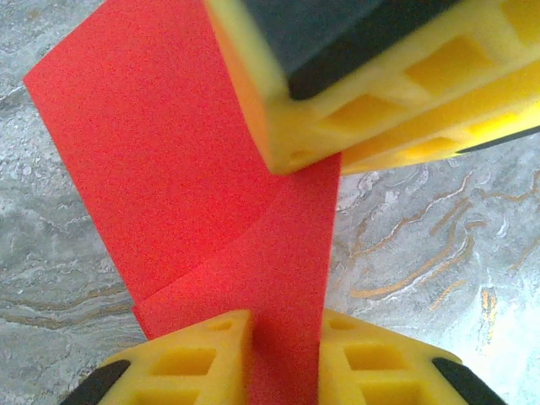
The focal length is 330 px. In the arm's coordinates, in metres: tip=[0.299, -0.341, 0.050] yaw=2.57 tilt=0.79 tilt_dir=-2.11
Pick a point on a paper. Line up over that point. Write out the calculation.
Paper: at (194, 169)
Spot straight below the gripper: (278, 327)
Error right in the picture: about -0.035 m
Error up in the picture: about 0.060 m
Picture right, in the arm's axes = (cos(yaw), sin(yaw)) = (cos(2.57), sin(2.57)) = (-0.841, 0.541)
Picture up, in the arm's axes = (-sin(yaw), cos(yaw)) = (-0.541, -0.841)
Move = error right * picture right + error up * picture up = -0.035 * (-0.841, 0.541) + 0.060 * (-0.541, -0.841) = (-0.003, -0.069) m
Target = tip + move = (0.299, -0.341) + (-0.003, -0.069) = (0.296, -0.410) m
Distance to move = sqrt((-0.003)^2 + (-0.069)^2) = 0.069 m
Lined up to begin with (within 0.02 m)? 0.069 >= 0.02, so no
